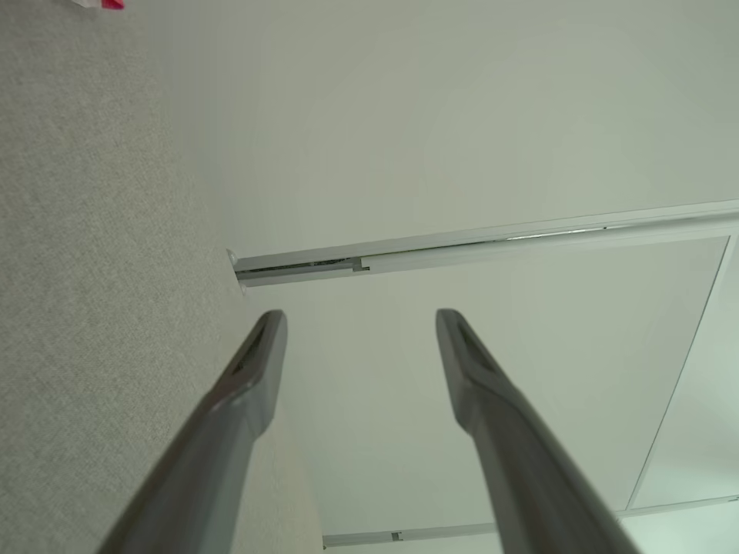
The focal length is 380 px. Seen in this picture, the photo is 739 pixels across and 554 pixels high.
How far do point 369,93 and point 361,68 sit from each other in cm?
3.9

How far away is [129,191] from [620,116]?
0.750m

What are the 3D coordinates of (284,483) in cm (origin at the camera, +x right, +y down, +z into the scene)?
(-10.5, 25.6, 45.3)

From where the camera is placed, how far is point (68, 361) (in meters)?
0.171

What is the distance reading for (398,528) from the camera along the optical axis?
124.4cm

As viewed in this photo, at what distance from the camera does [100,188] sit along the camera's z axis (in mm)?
215

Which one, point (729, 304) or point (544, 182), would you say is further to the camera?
point (729, 304)

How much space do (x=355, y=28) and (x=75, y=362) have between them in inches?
23.43

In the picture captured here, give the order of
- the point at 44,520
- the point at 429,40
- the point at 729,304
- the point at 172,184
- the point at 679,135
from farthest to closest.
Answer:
the point at 729,304
the point at 679,135
the point at 429,40
the point at 172,184
the point at 44,520

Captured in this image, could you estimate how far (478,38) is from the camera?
59.2 centimetres

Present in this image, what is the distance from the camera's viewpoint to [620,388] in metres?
0.958

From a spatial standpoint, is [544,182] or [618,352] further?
[618,352]

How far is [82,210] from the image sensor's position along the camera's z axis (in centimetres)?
19.7

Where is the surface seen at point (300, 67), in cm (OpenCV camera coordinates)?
(-10.8, -33.0, 60.4)

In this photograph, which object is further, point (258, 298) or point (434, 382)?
point (434, 382)

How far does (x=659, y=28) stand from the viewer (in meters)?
0.588

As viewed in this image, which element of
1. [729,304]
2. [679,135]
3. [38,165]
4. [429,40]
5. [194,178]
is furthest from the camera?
[729,304]

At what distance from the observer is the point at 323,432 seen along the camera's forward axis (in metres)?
1.011

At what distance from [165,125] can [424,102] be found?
440mm

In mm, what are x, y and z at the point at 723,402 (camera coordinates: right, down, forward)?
(993, 352, 1004)

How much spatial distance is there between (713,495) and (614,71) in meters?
1.493

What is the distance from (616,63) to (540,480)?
2.530ft

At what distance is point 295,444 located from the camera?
1.821ft
